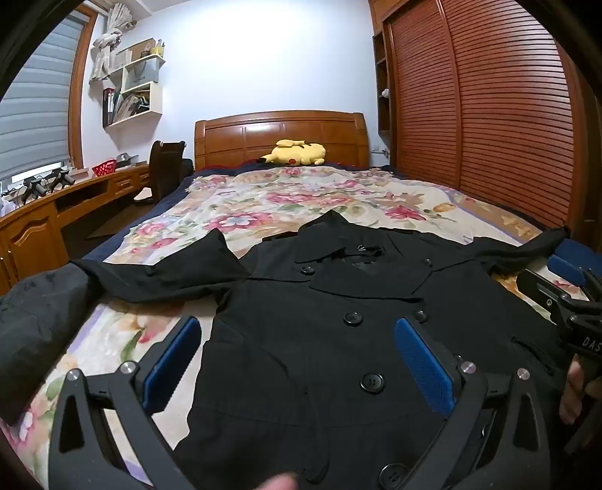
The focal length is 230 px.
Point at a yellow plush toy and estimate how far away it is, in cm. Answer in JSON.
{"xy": [297, 153], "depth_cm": 156.9}
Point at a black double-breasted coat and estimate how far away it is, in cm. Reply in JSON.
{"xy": [339, 302], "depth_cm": 30.7}
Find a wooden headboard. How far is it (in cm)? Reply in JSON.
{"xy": [282, 136], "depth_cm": 170.7}
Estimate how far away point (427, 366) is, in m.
0.071
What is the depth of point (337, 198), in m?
0.913
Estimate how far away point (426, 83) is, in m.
0.979
